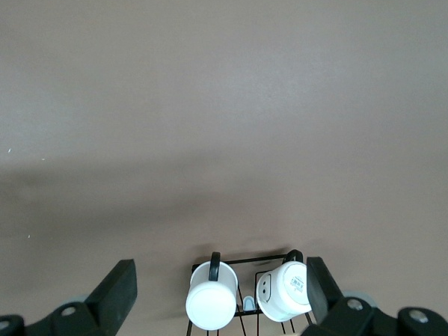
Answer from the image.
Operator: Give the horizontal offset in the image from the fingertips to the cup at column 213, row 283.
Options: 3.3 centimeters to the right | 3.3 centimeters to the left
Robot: 3.3 centimeters to the left
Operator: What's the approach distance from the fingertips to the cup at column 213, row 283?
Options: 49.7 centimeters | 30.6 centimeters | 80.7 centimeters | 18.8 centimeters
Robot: 30.6 centimeters
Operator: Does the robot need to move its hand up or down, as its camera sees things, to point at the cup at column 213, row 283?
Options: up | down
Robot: down
